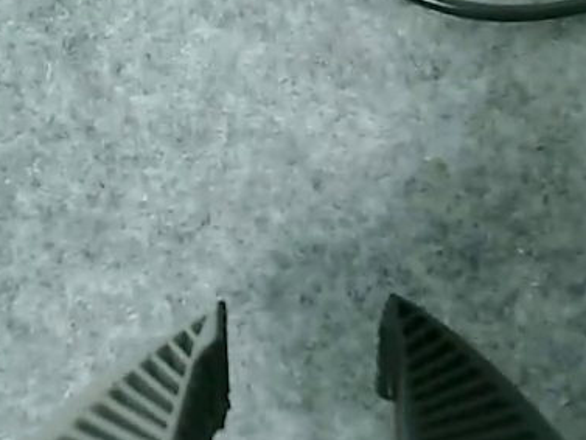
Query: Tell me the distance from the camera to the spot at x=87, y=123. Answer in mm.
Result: 148
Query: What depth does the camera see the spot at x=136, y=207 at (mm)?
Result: 148
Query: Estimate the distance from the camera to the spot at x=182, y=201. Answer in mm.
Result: 147
